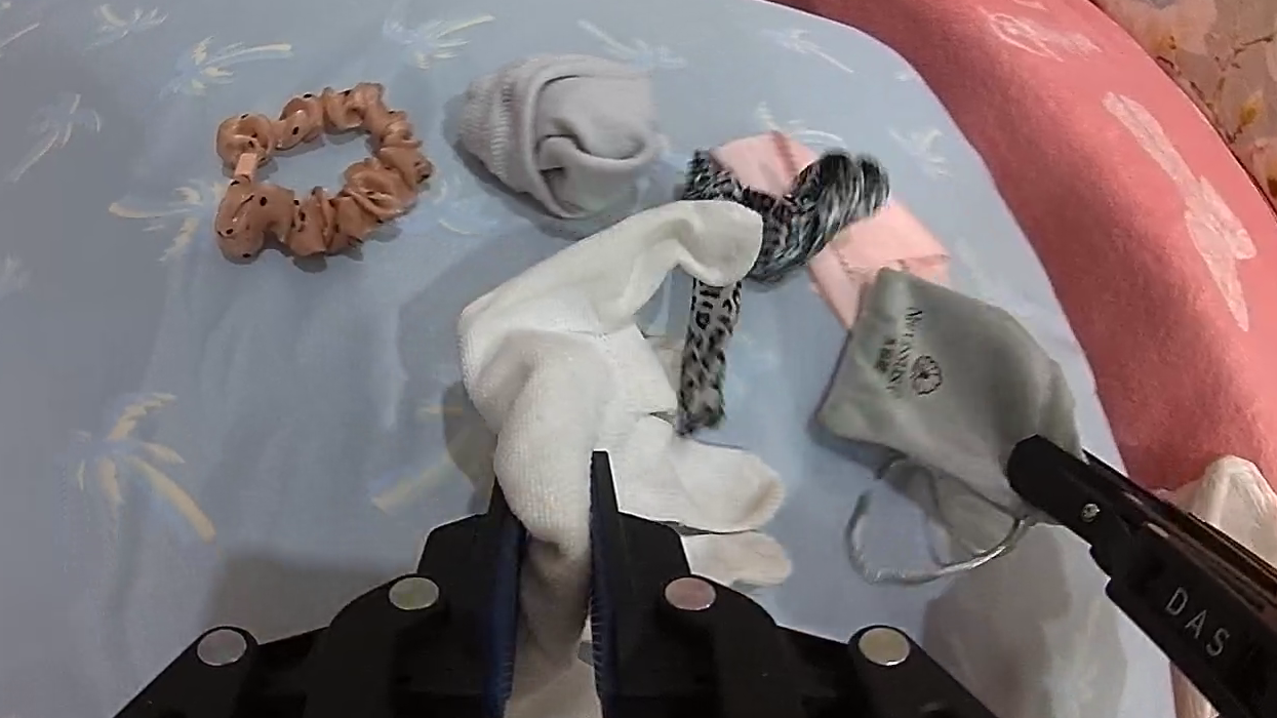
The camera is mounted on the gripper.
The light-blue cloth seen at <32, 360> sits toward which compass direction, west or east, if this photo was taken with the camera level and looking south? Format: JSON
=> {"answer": "east"}
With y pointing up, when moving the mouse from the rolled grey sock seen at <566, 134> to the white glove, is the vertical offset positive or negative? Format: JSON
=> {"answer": "negative"}
